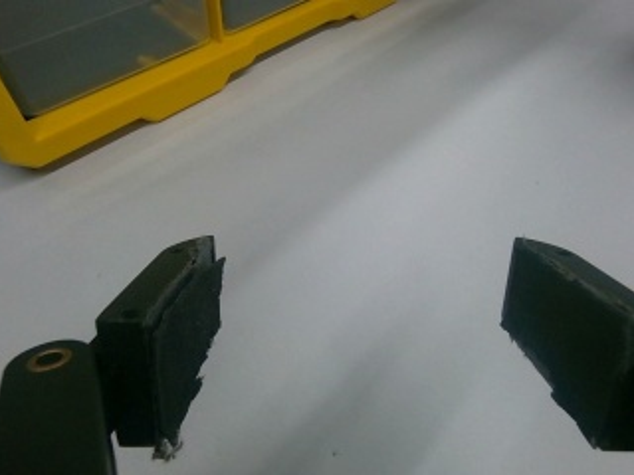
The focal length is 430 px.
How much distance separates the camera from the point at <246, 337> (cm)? 18.5 centimetres.
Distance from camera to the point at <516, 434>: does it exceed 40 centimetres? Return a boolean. False
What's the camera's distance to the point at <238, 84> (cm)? 28.7 centimetres.
